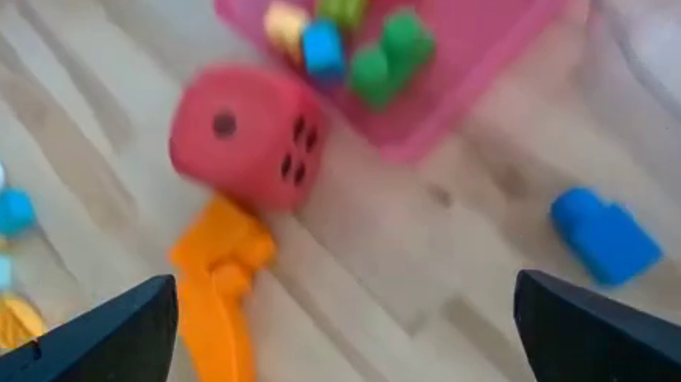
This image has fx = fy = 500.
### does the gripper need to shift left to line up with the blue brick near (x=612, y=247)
no

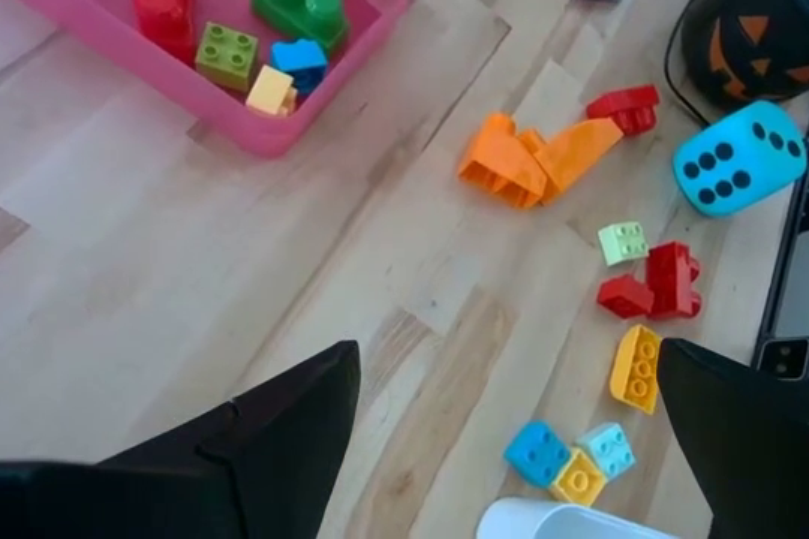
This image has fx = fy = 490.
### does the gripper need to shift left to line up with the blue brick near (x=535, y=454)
no

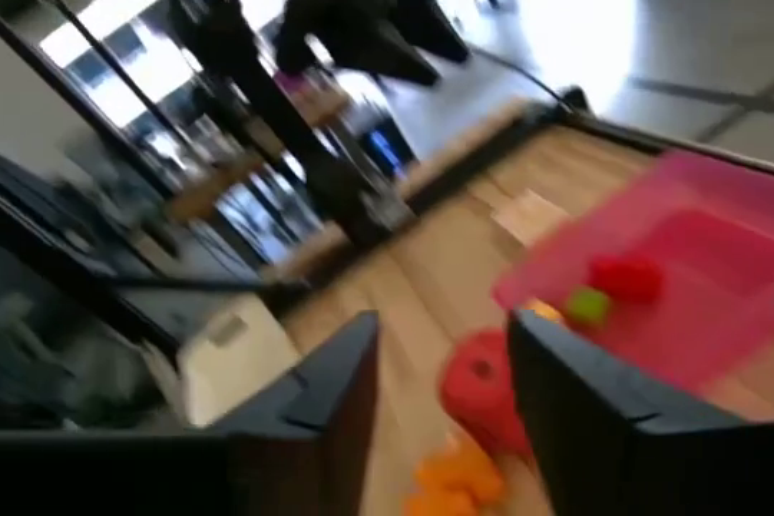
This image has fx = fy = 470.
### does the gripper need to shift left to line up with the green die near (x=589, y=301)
no

